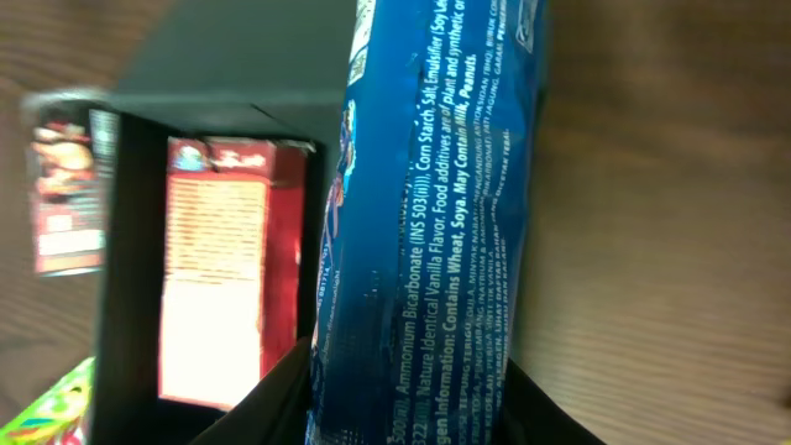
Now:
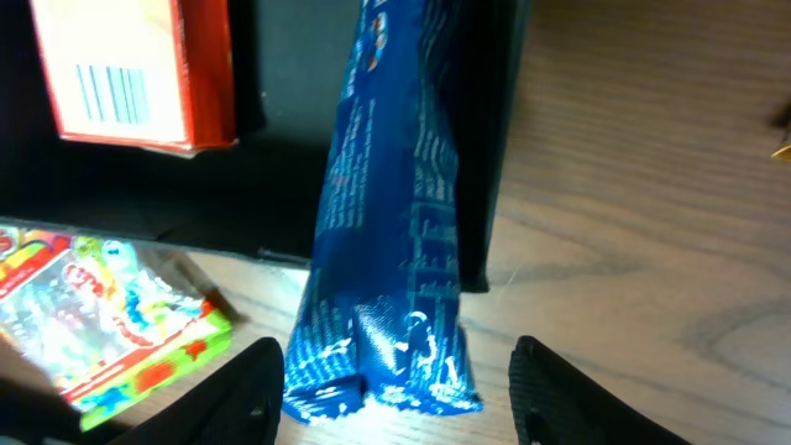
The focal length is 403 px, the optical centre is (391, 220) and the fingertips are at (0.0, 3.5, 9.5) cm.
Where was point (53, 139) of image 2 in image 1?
[154, 400]
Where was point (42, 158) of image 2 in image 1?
[143, 421]
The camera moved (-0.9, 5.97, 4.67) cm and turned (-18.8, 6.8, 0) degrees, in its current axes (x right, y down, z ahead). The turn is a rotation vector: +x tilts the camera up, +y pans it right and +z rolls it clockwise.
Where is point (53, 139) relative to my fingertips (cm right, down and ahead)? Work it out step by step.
In image 1: (154, 400)
Lens distortion: small
Without the rotation = (154, 400) rotated by (18.8, -6.8, 0) degrees = (110, 265)
Parallax in y = 265 - 139 = 126 px
Pixels from centre = 265 - 220 = 45 px
Depth = (focal length · move down - pixels from centre · move ahead) / parallax = (403 · 5.97 - 45 · 4.67) / 126 = (2405.91 - 210.15) / 126 = 2195.76 / 126 = 17.4 cm
Right of the camera ≈ -14.8 cm
Down from the camera ≈ -3.6 cm
From the fingertips = (right, down, depth) - fingertips = (-14.8, -3.6, 17.4) - (0.0, 3.5, 9.5) = (-14.8, -7.1, 7.9) cm
Between the fingers? no
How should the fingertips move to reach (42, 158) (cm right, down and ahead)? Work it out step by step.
In image 1: (143, 421)
Lens distortion: small
Without the rotation = (143, 421) rotated by (18.8, -6.8, 0) degrees = (102, 284)
Parallax in y = 284 - 158 = 126 px
Pixels from centre = 284 - 220 = 64 px
Depth = (focal length · move down - pixels from centre · move ahead) / parallax = (403 · 5.97 - 64 · 4.67) / 126 = (2405.91 - 298.88) / 126 = 2107.03 / 126 = 16.7 cm
Right of the camera ≈ -14.7 cm
Down from the camera ≈ -2.6 cm
From the fingertips = (right, down, depth) - fingertips = (-14.7, -2.6, 16.7) - (0.0, 3.5, 9.5) = (-14.7, -6.1, 7.2) cm
Between the fingers? no
